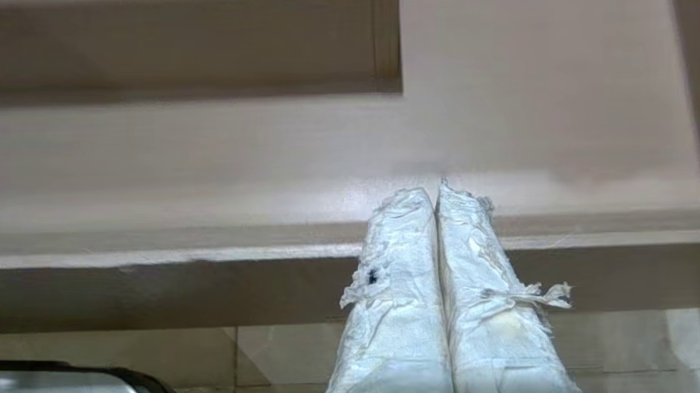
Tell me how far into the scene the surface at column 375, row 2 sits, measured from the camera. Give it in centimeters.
about 39.0 centimeters
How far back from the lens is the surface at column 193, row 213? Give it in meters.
about 0.456 meters
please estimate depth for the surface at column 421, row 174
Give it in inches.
about 17.9 inches
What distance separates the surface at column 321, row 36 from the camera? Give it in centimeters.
about 42.7 centimeters
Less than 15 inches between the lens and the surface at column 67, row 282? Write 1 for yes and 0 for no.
1
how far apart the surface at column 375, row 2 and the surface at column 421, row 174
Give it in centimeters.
about 13.7 centimeters
